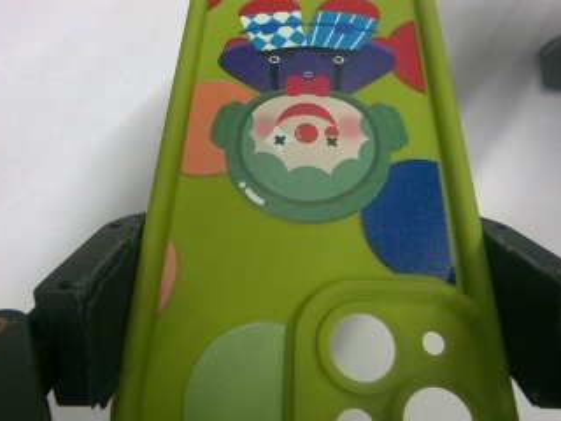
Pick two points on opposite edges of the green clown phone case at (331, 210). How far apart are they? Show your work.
Real size ≈ 6.7 cm
Edges: (149, 210), (475, 210)
Size in pixels = 475 - 149 = 326 px
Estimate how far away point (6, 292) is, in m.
0.157
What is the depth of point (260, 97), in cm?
9.1
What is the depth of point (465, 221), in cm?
7.6
